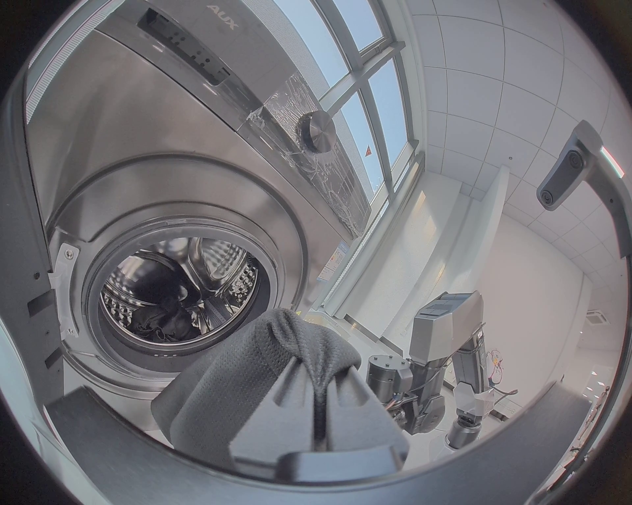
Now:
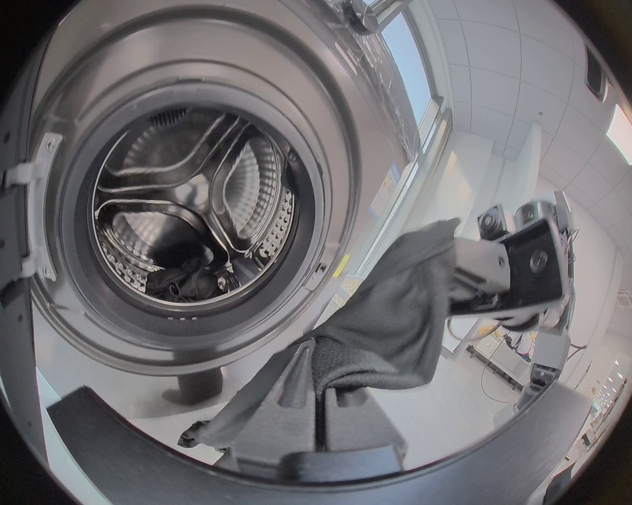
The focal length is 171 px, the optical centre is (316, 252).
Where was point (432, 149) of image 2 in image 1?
[402, 189]
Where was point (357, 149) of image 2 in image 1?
[305, 243]
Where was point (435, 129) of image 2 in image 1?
[407, 169]
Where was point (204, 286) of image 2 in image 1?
[181, 326]
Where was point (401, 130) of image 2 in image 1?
[348, 218]
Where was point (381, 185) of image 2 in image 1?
[328, 260]
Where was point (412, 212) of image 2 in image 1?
[378, 247]
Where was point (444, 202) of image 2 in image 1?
[410, 239]
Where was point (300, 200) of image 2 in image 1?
[260, 276]
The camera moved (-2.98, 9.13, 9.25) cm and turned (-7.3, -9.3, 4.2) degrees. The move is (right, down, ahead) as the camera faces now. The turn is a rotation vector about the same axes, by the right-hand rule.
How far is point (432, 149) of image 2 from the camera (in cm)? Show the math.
In image 1: (402, 189)
Lens distortion: too large to triangulate
Depth by eye ≈ 180.0 cm
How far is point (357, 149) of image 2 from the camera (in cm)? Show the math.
In image 1: (305, 243)
Lens distortion: too large to triangulate
Depth by eye ≈ 21.9 cm
